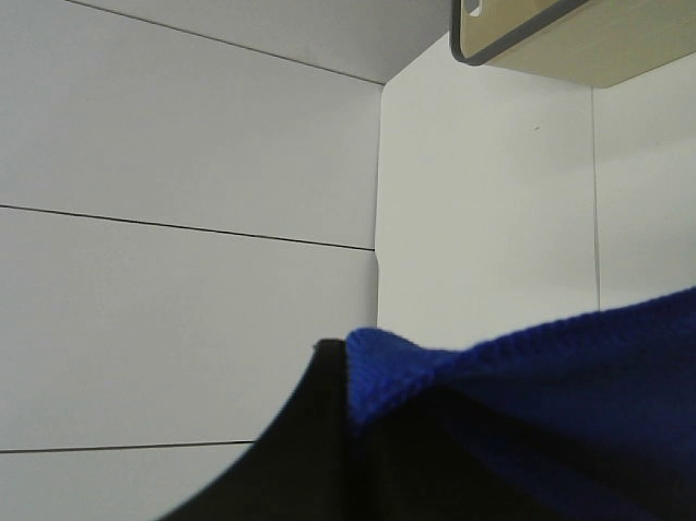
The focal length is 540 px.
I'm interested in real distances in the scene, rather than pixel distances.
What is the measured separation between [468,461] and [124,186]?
1008 mm

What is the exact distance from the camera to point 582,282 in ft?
2.28

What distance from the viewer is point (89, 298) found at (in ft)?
3.06

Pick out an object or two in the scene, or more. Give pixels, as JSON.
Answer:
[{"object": "towel", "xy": [545, 392]}]

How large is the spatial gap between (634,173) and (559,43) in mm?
187

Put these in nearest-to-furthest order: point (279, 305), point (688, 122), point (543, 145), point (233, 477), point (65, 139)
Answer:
point (233, 477) < point (688, 122) < point (543, 145) < point (65, 139) < point (279, 305)

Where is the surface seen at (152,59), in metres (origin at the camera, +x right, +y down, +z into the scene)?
(-0.370, -0.381, 1.011)

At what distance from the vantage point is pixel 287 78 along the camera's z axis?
1.15 metres

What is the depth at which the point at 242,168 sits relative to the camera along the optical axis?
108.6 cm

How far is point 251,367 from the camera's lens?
1.06 meters

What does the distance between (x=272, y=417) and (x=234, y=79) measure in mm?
681

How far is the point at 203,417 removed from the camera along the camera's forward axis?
1004 millimetres

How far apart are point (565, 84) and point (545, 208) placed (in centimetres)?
17.5

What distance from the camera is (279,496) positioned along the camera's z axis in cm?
6.5

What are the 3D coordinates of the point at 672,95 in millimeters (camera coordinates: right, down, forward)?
(365, -186, 605)

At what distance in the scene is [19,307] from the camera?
882 mm

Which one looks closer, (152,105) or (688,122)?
(688,122)

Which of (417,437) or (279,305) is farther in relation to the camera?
(279,305)
